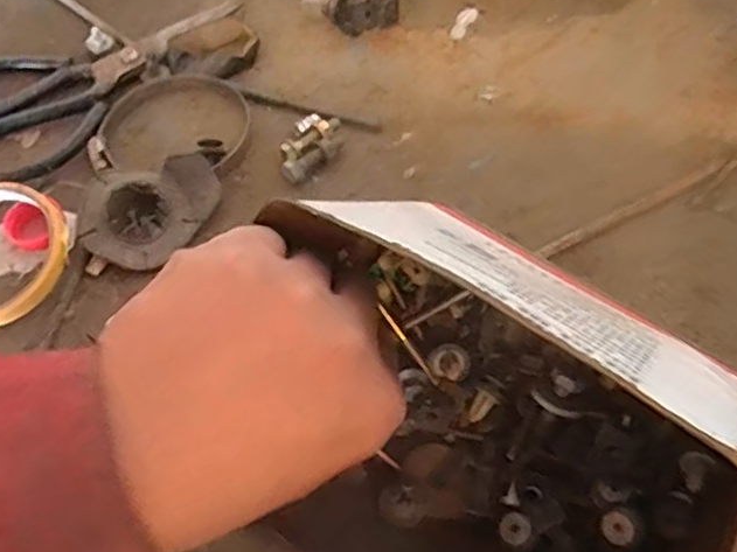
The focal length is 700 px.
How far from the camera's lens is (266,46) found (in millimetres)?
493

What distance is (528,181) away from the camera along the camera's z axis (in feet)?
1.36

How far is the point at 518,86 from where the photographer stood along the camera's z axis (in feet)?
1.51

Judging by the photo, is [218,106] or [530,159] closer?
[530,159]

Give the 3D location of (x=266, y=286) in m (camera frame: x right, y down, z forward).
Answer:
(-0.027, 0.003, 0.190)

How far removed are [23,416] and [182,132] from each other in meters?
0.32

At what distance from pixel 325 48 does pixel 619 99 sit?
0.20 metres

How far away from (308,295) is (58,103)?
1.115 ft

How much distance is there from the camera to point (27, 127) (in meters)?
0.45

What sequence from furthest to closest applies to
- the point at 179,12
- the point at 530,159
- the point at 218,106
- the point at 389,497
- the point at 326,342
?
the point at 179,12 > the point at 218,106 > the point at 530,159 > the point at 389,497 > the point at 326,342

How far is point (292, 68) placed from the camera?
1.582ft

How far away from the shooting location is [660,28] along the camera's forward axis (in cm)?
48.7

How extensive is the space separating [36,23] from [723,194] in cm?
48.1

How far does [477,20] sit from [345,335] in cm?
36.8

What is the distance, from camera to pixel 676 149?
1.401 feet

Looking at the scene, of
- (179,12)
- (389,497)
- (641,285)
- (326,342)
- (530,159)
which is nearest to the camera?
(326,342)

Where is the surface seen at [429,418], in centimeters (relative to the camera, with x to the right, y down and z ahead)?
(2.5, 5.8, 28.3)

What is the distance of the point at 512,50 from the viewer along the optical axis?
18.93 inches

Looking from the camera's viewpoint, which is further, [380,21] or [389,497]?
[380,21]

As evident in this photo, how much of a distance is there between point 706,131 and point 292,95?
26.1 centimetres

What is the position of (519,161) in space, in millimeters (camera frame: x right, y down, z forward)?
(90, -68, 422)

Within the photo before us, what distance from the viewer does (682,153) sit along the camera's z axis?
0.42m

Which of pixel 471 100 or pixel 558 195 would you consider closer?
pixel 558 195
